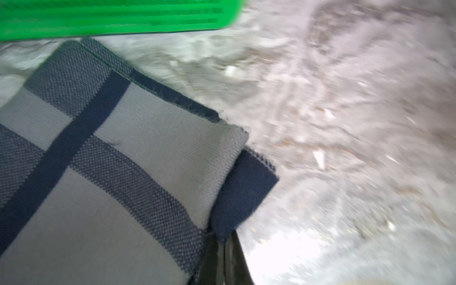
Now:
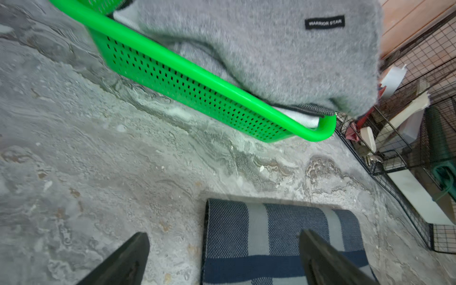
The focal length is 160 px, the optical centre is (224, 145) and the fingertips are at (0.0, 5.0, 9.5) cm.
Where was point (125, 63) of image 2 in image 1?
out of view
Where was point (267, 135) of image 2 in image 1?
[212, 9]
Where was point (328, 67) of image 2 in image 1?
out of view
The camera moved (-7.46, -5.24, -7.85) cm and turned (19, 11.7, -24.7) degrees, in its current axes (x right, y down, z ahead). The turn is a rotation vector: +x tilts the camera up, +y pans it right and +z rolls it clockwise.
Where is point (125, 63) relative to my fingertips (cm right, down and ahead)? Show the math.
In image 1: out of view, so can't triangulate
Depth by eye ≈ 19.2 cm
Right of the camera ≈ -11.9 cm
Down from the camera ≈ -9.3 cm
From the fingertips = (right, down, depth) - fingertips = (-11.9, -9.3, 19.2) - (0.0, 5.0, 9.5) = (-11.9, -14.3, 9.7) cm
Would the fingertips close on that exact spot? no
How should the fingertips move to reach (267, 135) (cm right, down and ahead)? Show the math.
In image 1: (212, 9)
Lens distortion: small
With the camera's turn undone = (212, 9) rotated by (-19, -11.7, 24.7) degrees = (223, 81)
Parallax in y = 81 - 135 = -54 px
Pixels from centre = 81 - 145 = -64 px
Depth = (focal length * move down - pixels from centre * move ahead) / parallax = (160 * (-5.24) - (-64) * (-7.85)) / (-54) = (-838.4 - 502.4) / (-54) = -1340.8 / (-54) = 24.8 cm
Right of the camera ≈ 6.7 cm
Down from the camera ≈ -1.3 cm
From the fingertips = (right, down, depth) - fingertips = (6.7, -1.3, 24.8) - (0.0, 5.0, 9.5) = (6.7, -6.3, 15.3) cm
Would the fingertips close on that exact spot? no
